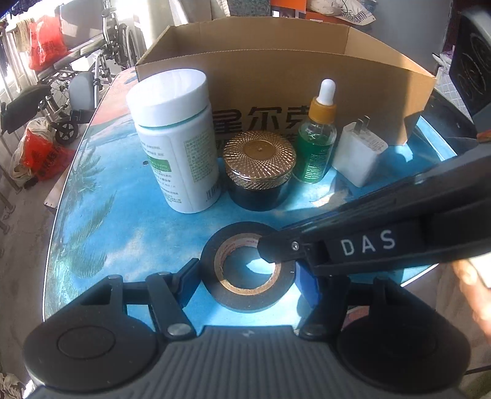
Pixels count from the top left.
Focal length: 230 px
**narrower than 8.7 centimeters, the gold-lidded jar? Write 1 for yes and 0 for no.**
1

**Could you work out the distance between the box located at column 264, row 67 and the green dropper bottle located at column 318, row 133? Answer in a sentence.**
The box located at column 264, row 67 and the green dropper bottle located at column 318, row 133 sit about 6.9 centimeters from each other.

